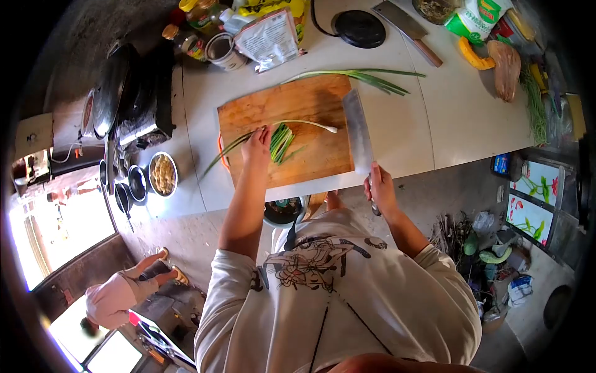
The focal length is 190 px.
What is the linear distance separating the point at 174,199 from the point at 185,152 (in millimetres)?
1198

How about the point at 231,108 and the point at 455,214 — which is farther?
the point at 455,214

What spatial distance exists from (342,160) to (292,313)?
0.412 meters

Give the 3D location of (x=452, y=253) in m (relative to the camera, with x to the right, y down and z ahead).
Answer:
(1.273, 0.598, 1.144)

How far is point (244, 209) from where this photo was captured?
1.169ft

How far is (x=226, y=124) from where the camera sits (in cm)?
52.1

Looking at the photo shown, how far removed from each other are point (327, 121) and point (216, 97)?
361mm

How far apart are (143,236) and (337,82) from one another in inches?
99.52

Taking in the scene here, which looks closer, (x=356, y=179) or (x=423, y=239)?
(x=423, y=239)

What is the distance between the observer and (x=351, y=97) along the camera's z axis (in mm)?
433

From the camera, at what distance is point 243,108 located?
19.75 inches

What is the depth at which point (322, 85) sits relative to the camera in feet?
1.535

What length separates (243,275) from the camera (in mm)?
273

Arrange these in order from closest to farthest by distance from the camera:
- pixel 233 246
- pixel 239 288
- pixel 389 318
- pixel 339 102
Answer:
pixel 389 318, pixel 239 288, pixel 233 246, pixel 339 102

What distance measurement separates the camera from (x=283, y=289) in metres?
0.213

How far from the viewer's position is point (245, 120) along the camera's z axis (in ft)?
1.679

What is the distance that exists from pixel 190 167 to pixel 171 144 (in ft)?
0.398

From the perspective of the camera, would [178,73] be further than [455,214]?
No

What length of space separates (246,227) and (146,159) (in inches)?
25.15

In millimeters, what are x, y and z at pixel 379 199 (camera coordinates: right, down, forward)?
(166, 37, 384)

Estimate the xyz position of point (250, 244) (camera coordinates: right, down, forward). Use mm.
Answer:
(-98, 119, 344)

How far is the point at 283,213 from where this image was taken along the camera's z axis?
78.5cm

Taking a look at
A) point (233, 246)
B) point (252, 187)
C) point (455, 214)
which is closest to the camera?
point (233, 246)
